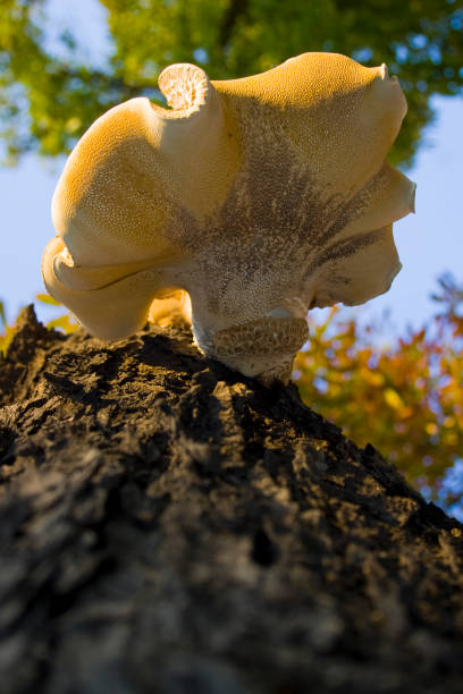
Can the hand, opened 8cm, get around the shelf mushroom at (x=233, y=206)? No.
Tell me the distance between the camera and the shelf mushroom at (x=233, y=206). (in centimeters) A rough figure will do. 32cm.
